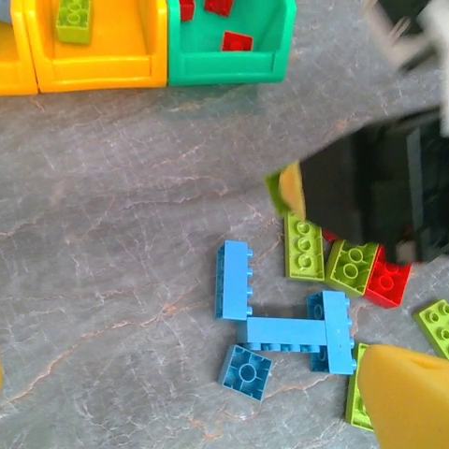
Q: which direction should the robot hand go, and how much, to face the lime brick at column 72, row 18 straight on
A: left 4.4 inches, up 4.0 inches
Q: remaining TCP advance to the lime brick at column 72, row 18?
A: about 14.3 inches
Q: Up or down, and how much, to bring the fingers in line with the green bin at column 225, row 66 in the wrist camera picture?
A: up 2.2 inches
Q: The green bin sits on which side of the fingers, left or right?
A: right
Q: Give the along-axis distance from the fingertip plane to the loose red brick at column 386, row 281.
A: about 7.9 inches
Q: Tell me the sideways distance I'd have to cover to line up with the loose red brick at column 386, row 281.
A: right 7.2 inches
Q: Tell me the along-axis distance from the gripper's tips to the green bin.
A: about 12.6 inches
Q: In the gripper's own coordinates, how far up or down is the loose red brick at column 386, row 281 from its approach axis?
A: down 4.4 inches
